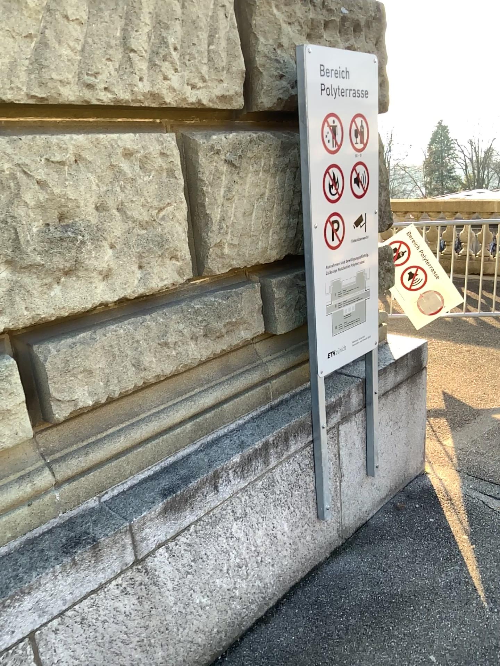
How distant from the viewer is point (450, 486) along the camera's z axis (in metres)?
2.52

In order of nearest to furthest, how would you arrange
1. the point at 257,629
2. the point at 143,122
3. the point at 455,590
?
the point at 143,122 → the point at 257,629 → the point at 455,590

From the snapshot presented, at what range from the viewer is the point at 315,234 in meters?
1.90

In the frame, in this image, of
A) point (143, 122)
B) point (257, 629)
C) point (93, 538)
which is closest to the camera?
point (93, 538)

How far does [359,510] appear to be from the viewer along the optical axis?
2453mm

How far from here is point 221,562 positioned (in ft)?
5.92

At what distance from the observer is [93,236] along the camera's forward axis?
1441 millimetres

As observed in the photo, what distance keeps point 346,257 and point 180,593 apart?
4.15 ft

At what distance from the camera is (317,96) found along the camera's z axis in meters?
1.84

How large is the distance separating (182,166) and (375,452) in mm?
1496

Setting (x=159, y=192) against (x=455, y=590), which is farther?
(x=455, y=590)

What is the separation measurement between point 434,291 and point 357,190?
2.96 m

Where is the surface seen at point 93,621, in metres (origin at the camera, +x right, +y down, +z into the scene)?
(-0.41, 0.78, 1.45)

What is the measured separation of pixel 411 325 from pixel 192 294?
3.40 meters

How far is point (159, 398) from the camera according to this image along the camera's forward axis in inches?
68.5

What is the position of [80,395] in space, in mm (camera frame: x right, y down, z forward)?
(-445, 185, 1460)

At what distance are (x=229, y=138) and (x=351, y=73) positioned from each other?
0.51 metres

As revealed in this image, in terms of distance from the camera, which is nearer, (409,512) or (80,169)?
(80,169)

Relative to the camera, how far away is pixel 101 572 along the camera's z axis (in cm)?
145

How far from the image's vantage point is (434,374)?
427 centimetres

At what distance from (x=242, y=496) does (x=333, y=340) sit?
2.15 feet

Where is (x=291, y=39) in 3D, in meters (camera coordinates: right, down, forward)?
(0.15, -1.00, 1.92)

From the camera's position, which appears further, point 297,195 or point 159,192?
point 297,195
